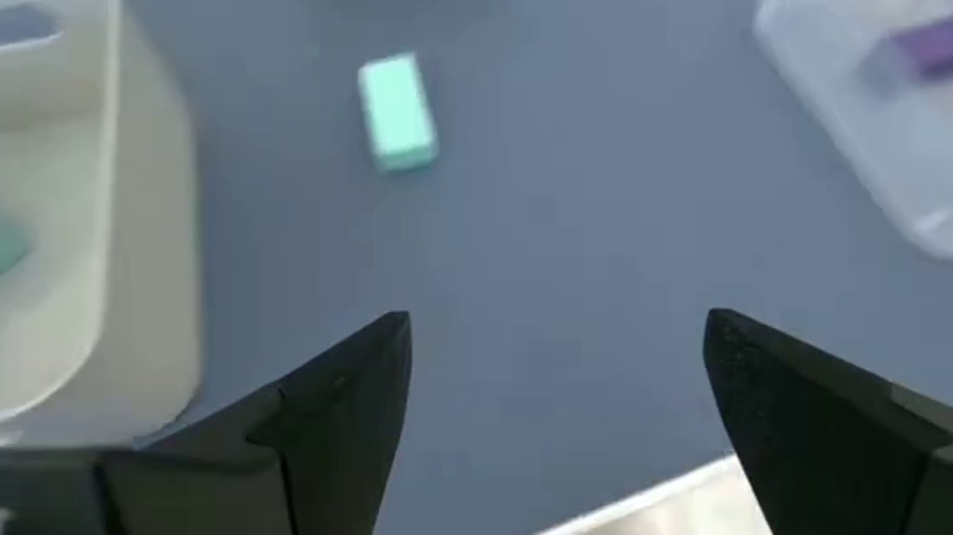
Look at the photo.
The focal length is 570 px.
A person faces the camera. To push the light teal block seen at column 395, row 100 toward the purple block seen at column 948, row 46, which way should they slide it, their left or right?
left

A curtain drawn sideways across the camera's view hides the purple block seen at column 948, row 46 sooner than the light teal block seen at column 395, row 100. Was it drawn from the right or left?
right

